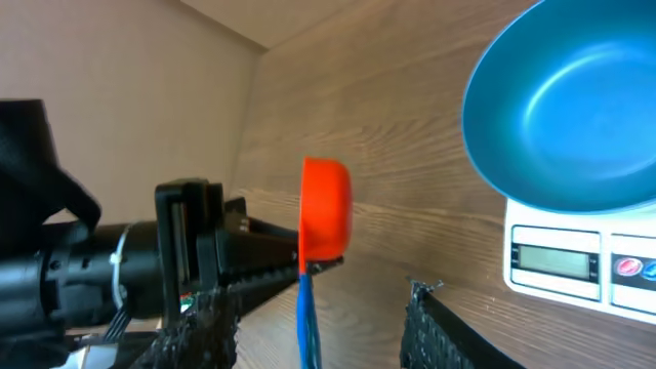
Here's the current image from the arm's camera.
1. In the actual world, the spot at pixel (579,241) is how far from the spot at pixel (47,197)?
Straight line: 14.4 in.
2. What depth would a depth sensor at the camera report for the spot at pixel (47,197)?
The depth is 6.3 in.
3. Please tell me the depth of the spot at pixel (303,121) as seen from the camera.
I'd estimate 26.4 in.
4. which is nearer, the spot at pixel (579,241) or the spot at pixel (258,124)
The closer one is the spot at pixel (579,241).
5. How much distance separates the camera from the spot at pixel (567,140)?
It's about 10.9 in away.
6. Depth reading at the spot at pixel (37,213)?
About 6.3 in from the camera.
7. Give me the range from the camera to the spot at pixel (96,87).
26.8 in from the camera.
